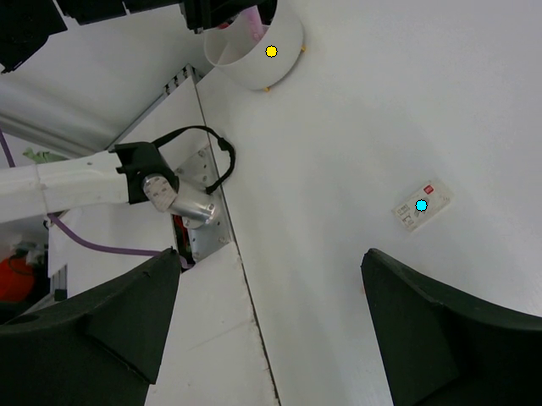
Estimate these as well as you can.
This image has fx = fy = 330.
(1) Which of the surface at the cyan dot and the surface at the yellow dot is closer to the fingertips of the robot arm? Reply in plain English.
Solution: Measured against the surface at the cyan dot and the surface at the yellow dot, the gripper tips sit closer to the surface at the cyan dot.
